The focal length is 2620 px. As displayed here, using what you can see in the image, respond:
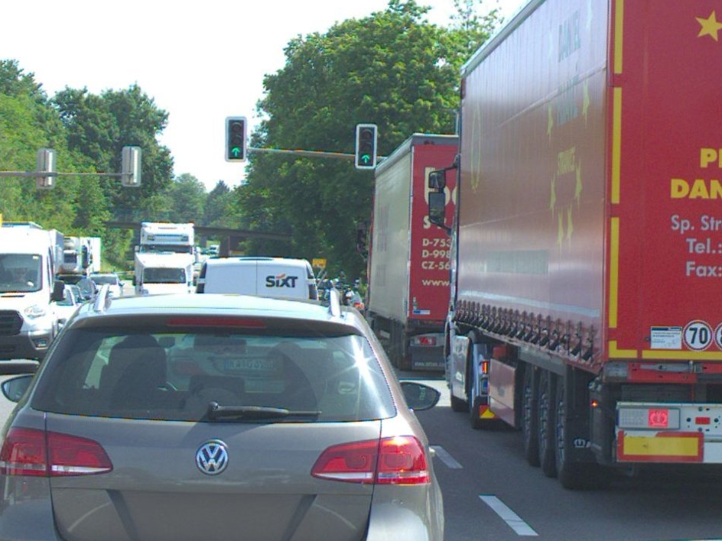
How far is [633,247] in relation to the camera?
54.3 feet

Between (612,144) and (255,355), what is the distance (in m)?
8.98

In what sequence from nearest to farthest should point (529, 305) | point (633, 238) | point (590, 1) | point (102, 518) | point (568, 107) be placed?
point (102, 518), point (633, 238), point (590, 1), point (568, 107), point (529, 305)

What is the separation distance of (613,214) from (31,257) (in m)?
28.6

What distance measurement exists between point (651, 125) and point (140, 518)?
8457 mm

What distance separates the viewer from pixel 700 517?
57.4 ft

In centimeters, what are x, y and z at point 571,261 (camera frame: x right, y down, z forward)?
(164, -7, 2045)

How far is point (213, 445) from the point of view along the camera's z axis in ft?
29.8

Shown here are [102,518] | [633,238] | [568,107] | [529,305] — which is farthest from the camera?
[529,305]

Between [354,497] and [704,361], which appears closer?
[354,497]

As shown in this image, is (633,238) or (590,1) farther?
(590,1)

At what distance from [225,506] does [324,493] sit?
1.15 ft

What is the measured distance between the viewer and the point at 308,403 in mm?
9109

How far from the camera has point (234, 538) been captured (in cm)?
911

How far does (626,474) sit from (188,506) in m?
10.7

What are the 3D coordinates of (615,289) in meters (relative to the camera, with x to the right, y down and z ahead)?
(1.66, 0.13, 17.14)

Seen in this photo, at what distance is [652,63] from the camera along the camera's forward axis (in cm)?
1661

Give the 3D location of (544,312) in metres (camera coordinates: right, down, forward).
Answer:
(1.59, 0.37, 22.71)

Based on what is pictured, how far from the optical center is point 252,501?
9.04 m

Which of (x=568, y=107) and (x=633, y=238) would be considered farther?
(x=568, y=107)

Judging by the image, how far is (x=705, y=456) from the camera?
55.8 ft

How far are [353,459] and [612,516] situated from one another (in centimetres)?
886

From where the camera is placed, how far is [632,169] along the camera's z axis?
16708 mm
